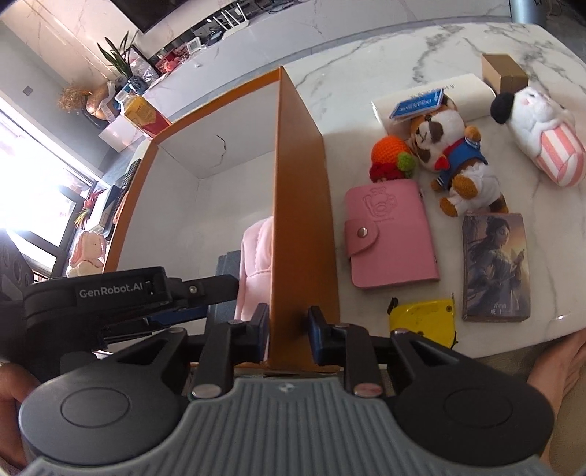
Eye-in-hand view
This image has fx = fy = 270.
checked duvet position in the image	No checked duvet in this image
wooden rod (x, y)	Not in frame
pink card wallet (x, y)	column 390, row 238
counter (x, y)	column 403, row 48
